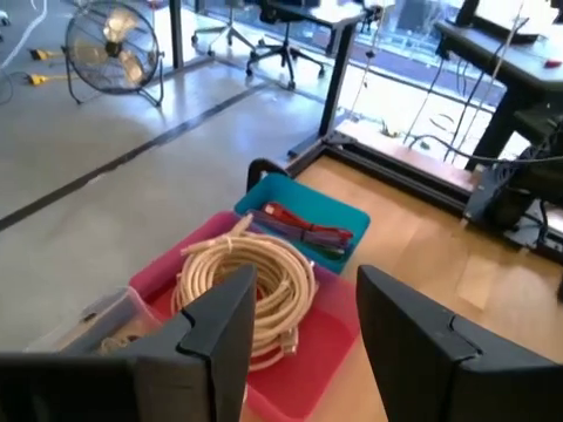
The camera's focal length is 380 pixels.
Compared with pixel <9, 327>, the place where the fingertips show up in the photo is higher.
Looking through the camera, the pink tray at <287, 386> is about 44.4 cm away.
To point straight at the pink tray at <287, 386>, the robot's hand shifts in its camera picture down.
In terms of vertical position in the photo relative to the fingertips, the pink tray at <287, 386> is further down.
